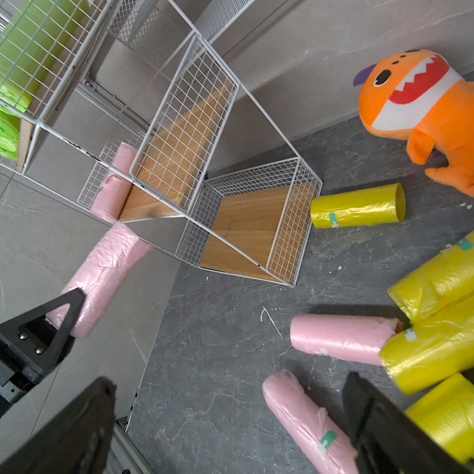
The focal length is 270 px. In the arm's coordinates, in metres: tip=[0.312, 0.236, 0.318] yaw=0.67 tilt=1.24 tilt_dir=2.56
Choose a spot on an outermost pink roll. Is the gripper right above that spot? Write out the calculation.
Outermost pink roll: pixel (307, 423)
Going straight down, the gripper lands at: (437, 433)
Gap right in the image ≈ -0.122 m
Gap up in the image ≈ 0.011 m
Image right, in the arm's axes = (cos(yaw), sin(yaw)) = (cos(0.67), sin(0.67)) = (0.784, 0.621)
Image up, in the arm's axes = (-sin(yaw), cos(yaw)) = (-0.621, 0.784)
Move = gap right × image right + gap up × image up = -0.122 × (0.784, 0.621) + 0.011 × (-0.621, 0.784) = (-0.102, -0.067) m
New position = tip + move = (0.312, 0.236) + (-0.102, -0.067) = (0.210, 0.169) m
Length of the move = √((-0.102)² + (-0.067)²) = 0.122 m
Lined up (within 0.02 m)? 0.122 ≥ 0.02, so no
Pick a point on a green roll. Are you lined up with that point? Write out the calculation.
Green roll: pixel (20, 60)
Going straight down, the gripper lands at: (437, 433)
Gap right in the image ≈ -0.131 m
Gap up in the image ≈ 0.236 m
Image right, in the arm's axes = (cos(yaw), sin(yaw)) = (cos(0.67), sin(0.67)) = (0.784, 0.621)
Image up, in the arm's axes = (-sin(yaw), cos(yaw)) = (-0.621, 0.784)
Move = gap right × image right + gap up × image up = -0.131 × (0.784, 0.621) + 0.236 × (-0.621, 0.784) = (-0.249, 0.104) m
New position = tip + move = (0.312, 0.236) + (-0.249, 0.104) = (0.063, 0.340) m
Length of the move = √((-0.249)² + 0.104²) = 0.270 m
Lined up (within 0.02 m)? 0.270 ≥ 0.02, so no
